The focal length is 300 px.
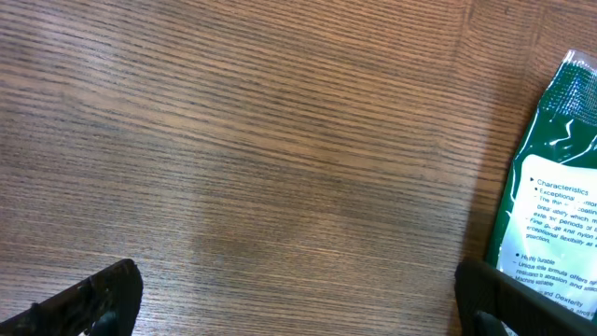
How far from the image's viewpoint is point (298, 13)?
5.30 inches

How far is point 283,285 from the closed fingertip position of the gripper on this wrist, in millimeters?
50

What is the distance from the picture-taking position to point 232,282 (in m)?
0.138

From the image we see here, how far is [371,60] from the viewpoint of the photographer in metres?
0.139

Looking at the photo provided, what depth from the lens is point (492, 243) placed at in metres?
0.146

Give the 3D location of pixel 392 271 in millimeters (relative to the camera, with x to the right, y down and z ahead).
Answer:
(45, 49, 145)

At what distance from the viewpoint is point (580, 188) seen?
0.458ft

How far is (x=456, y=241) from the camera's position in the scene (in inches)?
5.79

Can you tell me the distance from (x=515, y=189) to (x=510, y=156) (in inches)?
0.66

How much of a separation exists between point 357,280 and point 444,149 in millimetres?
75

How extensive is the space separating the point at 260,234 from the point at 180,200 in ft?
0.127

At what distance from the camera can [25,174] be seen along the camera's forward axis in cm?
12.7

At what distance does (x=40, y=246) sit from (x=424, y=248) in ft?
0.567

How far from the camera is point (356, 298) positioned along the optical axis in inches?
5.66

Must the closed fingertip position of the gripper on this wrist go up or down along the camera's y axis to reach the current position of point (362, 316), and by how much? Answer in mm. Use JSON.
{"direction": "down", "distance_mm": 37}

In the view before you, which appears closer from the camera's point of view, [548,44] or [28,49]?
[28,49]

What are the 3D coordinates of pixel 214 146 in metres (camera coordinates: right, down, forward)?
(-0.038, -0.010, 0.134)

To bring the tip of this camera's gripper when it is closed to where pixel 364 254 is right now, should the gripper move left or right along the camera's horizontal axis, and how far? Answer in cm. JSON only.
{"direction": "right", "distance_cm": 3.2}

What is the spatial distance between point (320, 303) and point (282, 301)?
18mm

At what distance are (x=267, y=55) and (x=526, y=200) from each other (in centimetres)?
13.7

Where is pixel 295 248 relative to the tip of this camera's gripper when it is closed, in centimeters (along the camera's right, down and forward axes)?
(-0.1, 0.3, 4.4)

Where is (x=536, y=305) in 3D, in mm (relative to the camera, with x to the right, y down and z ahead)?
(53, 30, 66)

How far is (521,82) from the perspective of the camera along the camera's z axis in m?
0.146
